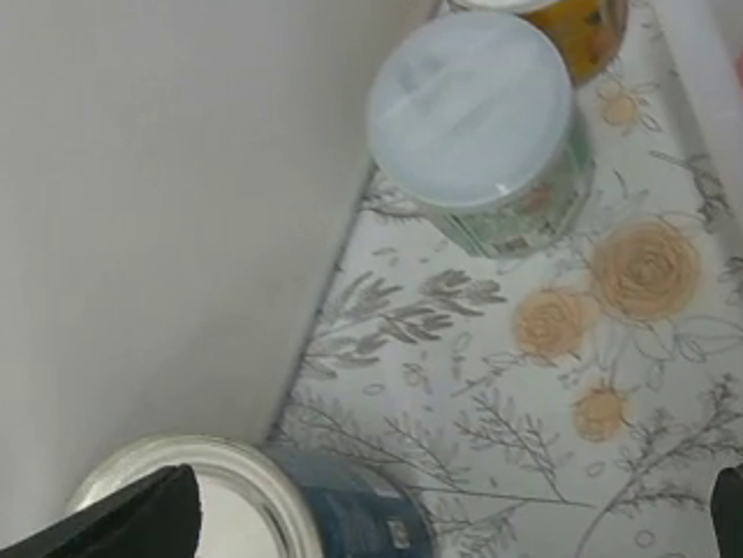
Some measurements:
### How much jaw opening does the white-lidded can @ <477, 133> require in millimeters? A rough figure will do.
About 88 millimeters, judging by the image.

### How far from the camera would you say the white-lidded can @ <477, 133> is in millimeters? A rough figure will do.
The depth is 292 millimeters.

